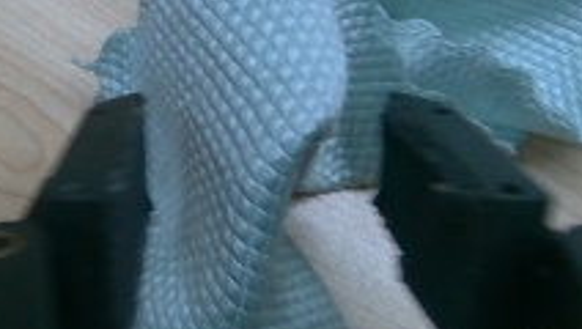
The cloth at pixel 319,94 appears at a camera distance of 0.082 meters.
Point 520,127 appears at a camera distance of 0.145 meters.
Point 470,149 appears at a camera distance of 0.085 meters.
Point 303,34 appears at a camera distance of 0.084 meters.
